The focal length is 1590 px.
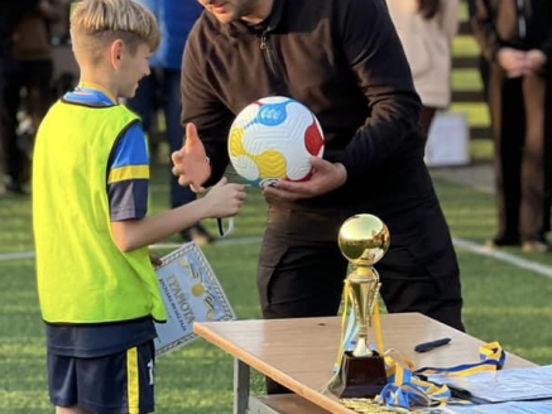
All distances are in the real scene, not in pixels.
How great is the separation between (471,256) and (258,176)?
5.60 meters

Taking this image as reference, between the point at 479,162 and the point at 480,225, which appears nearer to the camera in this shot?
the point at 480,225

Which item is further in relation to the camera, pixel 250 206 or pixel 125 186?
pixel 250 206

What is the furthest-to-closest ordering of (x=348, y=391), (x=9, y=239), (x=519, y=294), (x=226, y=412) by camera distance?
(x=9, y=239), (x=519, y=294), (x=226, y=412), (x=348, y=391)

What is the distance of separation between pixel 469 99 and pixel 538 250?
449cm

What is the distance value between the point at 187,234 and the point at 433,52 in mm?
2023

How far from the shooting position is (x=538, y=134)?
33.6ft

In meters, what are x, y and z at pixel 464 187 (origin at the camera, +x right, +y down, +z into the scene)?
(1.56, -0.16, 13.15)

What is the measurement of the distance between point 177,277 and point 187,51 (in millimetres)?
817

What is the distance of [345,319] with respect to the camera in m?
3.95

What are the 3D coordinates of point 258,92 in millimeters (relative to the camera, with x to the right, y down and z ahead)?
(-56, -360, 5007)

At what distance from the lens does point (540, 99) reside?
401 inches

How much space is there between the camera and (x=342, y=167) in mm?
4688

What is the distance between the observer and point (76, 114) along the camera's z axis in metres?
4.45

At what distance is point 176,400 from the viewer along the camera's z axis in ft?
21.9

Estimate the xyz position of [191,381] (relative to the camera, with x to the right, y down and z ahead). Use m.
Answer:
(-0.37, 0.77, 7.01)

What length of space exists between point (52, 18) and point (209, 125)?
7530mm

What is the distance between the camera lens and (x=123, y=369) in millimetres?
4437

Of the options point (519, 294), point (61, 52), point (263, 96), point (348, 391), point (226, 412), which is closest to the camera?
point (348, 391)

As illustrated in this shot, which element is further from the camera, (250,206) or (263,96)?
(250,206)

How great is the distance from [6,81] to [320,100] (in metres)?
8.05

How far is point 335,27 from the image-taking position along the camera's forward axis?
4.87 meters

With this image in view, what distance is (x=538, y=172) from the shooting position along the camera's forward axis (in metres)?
10.2
